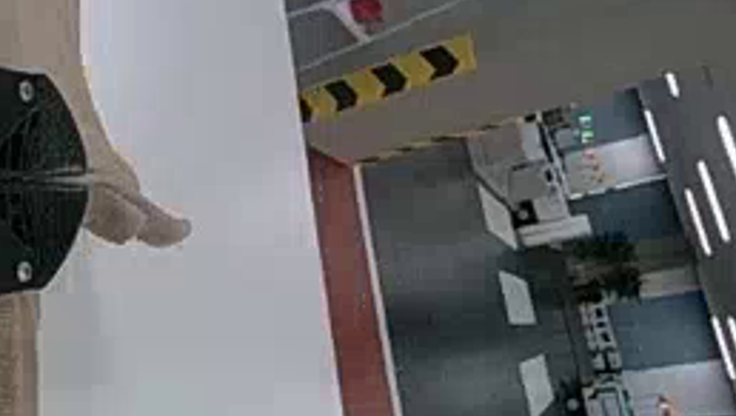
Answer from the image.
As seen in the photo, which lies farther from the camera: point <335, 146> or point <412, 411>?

Point <412, 411>.

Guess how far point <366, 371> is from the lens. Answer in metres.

3.0 meters.

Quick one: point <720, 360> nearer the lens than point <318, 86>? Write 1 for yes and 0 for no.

0

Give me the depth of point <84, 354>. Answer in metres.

0.3 meters.

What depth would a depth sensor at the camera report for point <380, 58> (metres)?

2.2 meters.

